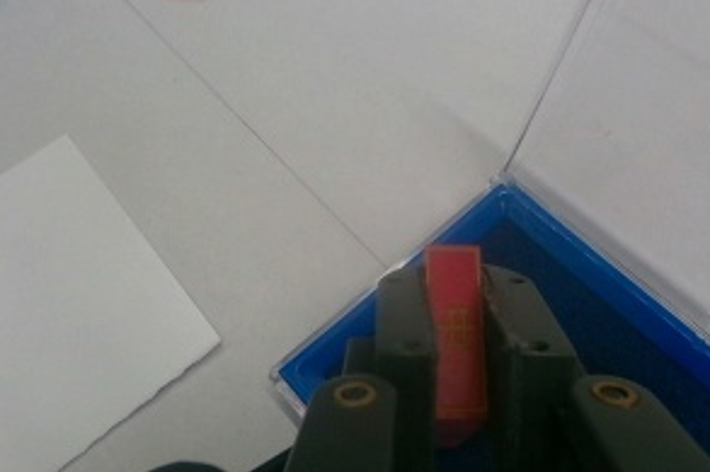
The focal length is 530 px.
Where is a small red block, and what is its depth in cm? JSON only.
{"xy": [456, 342], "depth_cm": 9.5}
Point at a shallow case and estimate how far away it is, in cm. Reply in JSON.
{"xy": [631, 342], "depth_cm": 13.1}
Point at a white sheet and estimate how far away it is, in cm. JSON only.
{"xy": [13, 320], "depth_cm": 16.1}
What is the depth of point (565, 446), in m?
0.07
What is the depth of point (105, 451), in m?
0.14
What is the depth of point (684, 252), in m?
0.16
